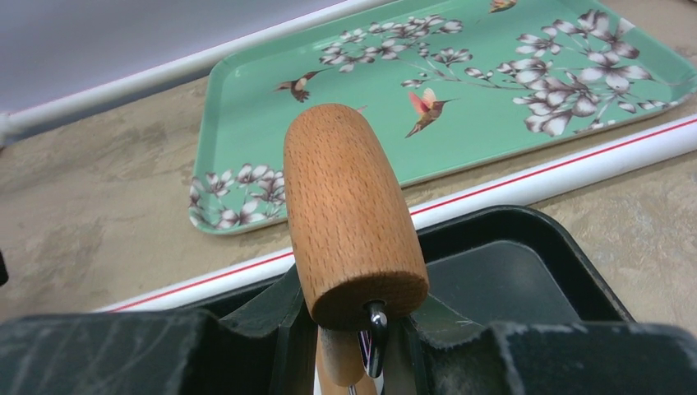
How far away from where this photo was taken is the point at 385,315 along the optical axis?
82mm

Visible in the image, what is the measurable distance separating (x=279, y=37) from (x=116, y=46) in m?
0.22

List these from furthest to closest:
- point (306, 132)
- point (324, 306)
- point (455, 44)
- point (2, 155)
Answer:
point (2, 155)
point (455, 44)
point (306, 132)
point (324, 306)

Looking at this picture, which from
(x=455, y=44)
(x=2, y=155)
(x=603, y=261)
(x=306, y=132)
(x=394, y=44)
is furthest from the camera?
(x=2, y=155)

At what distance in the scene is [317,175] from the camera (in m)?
0.09

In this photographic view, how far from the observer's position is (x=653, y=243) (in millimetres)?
231

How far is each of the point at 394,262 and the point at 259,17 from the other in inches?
20.50

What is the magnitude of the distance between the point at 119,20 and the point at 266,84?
21.9 cm

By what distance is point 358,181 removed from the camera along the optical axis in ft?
0.29

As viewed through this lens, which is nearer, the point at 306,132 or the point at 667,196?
the point at 306,132

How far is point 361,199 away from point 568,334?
5.5 centimetres

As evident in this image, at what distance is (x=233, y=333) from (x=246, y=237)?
27.9 cm

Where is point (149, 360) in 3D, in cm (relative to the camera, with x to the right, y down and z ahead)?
(-1.9, 1.5, 3.3)

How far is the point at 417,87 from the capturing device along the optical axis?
1.226ft

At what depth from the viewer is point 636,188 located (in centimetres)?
25.6

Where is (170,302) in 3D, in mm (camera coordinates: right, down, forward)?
(-134, 72, 257)

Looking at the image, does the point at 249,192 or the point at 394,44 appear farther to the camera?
the point at 394,44

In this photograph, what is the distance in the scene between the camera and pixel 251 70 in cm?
47.3

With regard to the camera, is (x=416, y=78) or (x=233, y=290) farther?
(x=416, y=78)

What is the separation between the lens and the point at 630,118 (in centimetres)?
27.8

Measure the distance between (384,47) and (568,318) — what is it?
0.35 m

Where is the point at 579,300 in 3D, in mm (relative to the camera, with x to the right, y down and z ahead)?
(136, 59, 214)

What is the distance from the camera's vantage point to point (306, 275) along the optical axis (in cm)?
8.0
